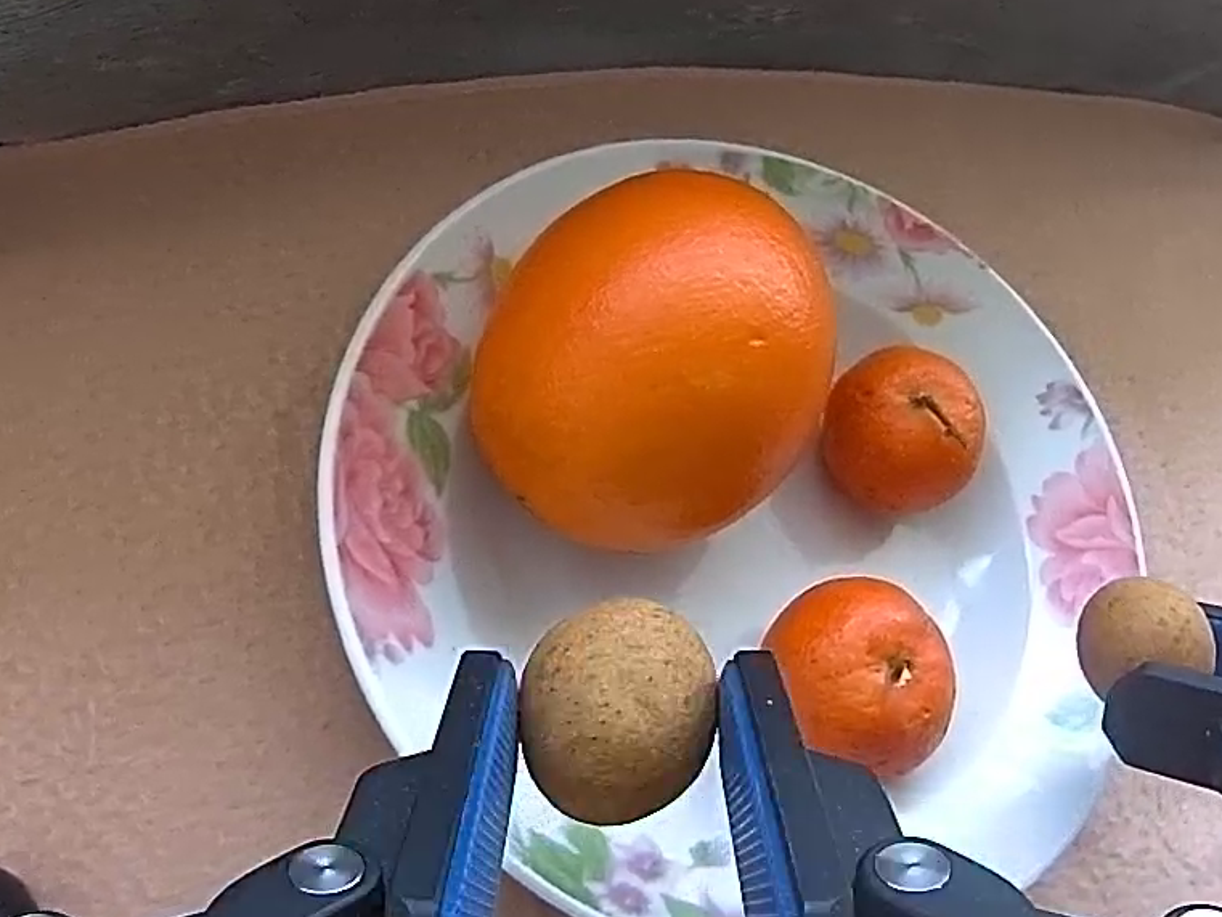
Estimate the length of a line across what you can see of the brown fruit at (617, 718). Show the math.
Actual size ≈ 2.9 cm
Edges: (617, 601), (617, 823)
Size in the image = 823 − 601 = 222 px
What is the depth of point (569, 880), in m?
0.147
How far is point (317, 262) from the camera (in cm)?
21.7
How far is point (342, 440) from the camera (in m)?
0.171
